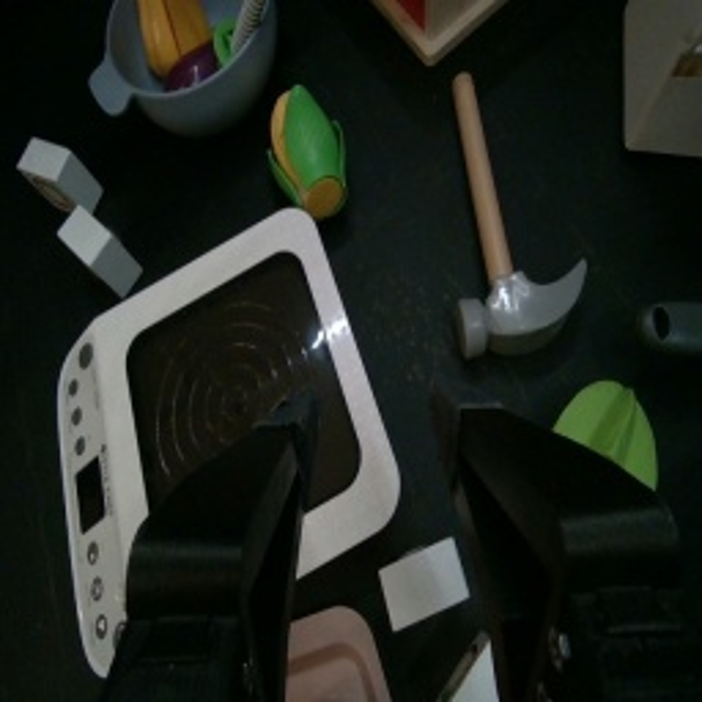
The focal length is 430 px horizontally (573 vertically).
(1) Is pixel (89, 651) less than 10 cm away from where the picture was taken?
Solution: no
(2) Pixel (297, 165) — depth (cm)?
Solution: The depth is 27.1 cm.
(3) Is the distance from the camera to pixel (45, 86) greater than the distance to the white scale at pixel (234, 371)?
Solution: yes
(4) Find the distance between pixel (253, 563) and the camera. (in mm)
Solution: 77 mm.
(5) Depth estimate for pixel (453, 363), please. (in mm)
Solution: 258 mm or so.
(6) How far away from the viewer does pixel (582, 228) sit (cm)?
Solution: 26.8 cm or so.
